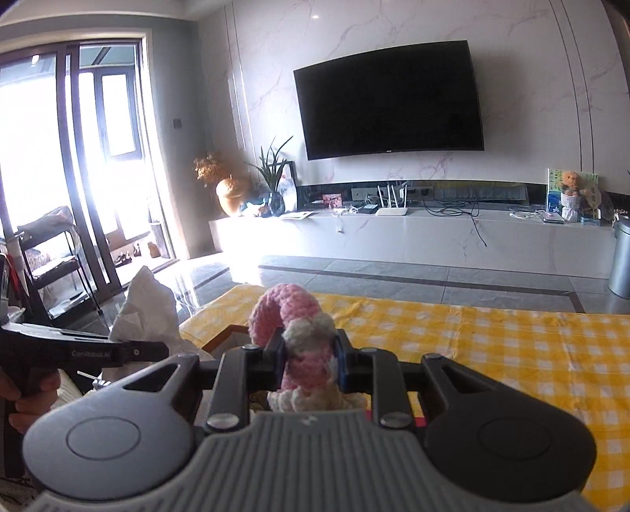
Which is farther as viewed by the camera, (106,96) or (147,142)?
(106,96)

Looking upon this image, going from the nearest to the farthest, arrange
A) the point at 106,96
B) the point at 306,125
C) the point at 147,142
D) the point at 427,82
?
1. the point at 427,82
2. the point at 306,125
3. the point at 147,142
4. the point at 106,96

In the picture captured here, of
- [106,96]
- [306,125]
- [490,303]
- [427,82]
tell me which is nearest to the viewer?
[490,303]

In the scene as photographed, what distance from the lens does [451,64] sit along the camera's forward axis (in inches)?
48.52

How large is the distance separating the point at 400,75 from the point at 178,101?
1937 millimetres

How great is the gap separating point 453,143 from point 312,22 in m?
1.321

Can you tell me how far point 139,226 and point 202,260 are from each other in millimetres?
1505

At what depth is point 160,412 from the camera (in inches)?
2.15

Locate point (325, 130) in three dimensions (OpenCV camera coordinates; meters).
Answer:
(0.095, -0.889, 1.809)

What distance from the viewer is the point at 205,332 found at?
2.041 ft

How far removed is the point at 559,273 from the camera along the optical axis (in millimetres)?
1236

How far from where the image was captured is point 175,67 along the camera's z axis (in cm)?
204.4

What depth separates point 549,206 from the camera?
4.330 ft

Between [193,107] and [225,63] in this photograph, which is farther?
[193,107]

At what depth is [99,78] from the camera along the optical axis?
2310 millimetres

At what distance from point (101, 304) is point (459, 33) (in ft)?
10.177

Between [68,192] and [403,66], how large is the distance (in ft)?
7.974

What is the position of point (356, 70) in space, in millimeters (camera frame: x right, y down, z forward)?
(284, -1207, 1524)

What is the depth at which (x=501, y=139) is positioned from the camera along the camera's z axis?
135.5 cm

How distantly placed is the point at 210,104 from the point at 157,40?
0.885 m

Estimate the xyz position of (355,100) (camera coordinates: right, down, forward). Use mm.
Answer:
(276, -1028, 1623)

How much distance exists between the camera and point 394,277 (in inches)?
63.37
